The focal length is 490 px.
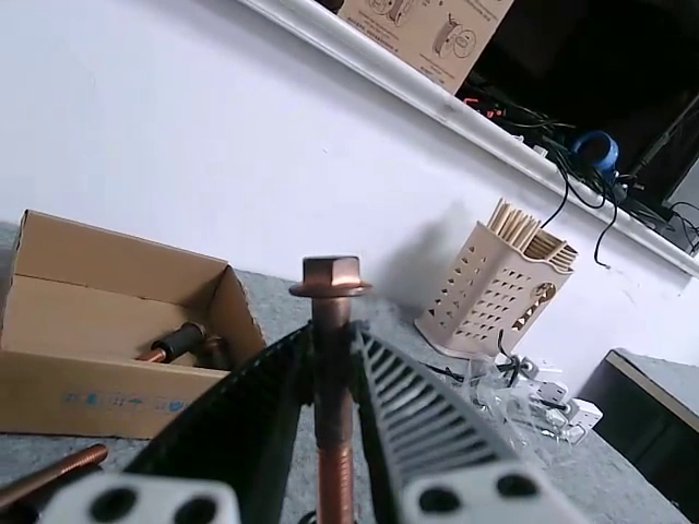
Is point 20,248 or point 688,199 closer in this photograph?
point 20,248

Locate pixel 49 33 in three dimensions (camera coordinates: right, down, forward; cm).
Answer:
(-21.3, -16.2, 34.7)

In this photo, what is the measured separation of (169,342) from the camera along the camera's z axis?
33.4 cm

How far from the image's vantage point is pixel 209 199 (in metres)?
0.474

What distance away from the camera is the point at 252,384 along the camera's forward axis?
106 millimetres

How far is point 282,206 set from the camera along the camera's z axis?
1.702ft

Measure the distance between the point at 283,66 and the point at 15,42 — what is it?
201mm

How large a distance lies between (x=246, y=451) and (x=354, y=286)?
1.76 inches

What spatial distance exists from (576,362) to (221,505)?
1.116m

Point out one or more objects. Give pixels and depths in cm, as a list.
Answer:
- copper-coloured threaded metal bolt [331, 383]: 11.6 cm

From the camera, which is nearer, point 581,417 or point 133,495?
point 133,495

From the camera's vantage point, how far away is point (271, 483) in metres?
0.085

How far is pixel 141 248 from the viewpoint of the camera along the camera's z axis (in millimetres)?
369

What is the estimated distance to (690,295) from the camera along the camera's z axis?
1156 mm

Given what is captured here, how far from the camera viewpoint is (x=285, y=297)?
1.735ft

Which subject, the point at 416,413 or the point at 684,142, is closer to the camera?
the point at 416,413

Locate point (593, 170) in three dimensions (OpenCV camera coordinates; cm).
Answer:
(38.2, -14.3, 77.6)

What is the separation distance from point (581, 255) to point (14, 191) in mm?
799
